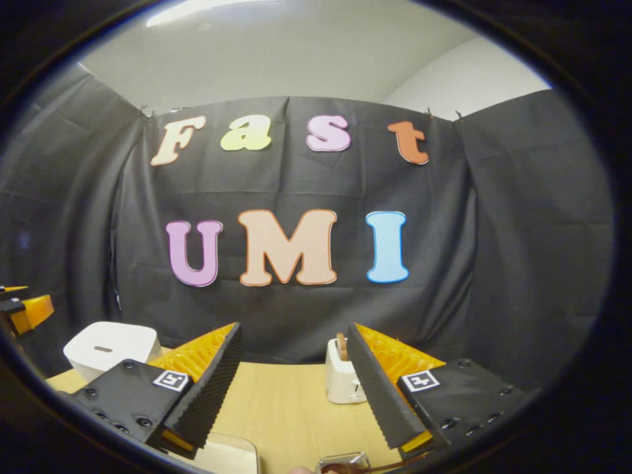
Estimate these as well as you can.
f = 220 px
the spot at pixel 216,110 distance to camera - 80 centimetres
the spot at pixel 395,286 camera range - 76 centimetres
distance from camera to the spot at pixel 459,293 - 73 centimetres
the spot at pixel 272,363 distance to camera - 72 centimetres
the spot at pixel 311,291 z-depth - 77 centimetres
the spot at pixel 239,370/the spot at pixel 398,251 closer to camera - The spot at pixel 239,370
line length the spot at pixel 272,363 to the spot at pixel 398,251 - 73 centimetres
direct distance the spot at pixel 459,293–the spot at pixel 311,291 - 65 centimetres
